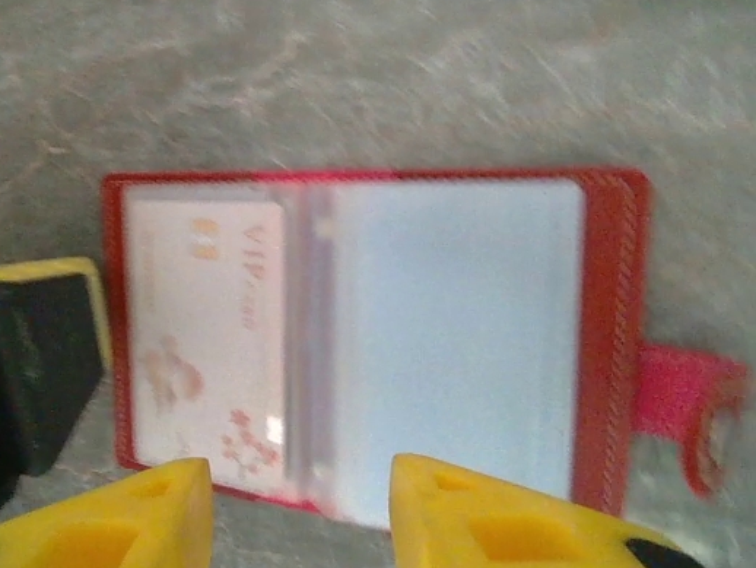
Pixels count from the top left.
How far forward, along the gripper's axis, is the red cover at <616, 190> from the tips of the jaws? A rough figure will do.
Along the gripper's pointing direction, the red cover at <616, 190> lies ahead of the fingertips by 56mm.

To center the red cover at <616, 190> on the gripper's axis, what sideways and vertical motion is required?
To center the red cover at <616, 190> on the tool axis, the gripper moves 73mm to the right and 31mm up.

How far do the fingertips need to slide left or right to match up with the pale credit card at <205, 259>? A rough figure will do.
The sideways correction needed to align the end effector with the pale credit card is 30mm to the left.

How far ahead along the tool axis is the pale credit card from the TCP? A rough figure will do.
The axial distance from the jaws to the pale credit card is 98mm.

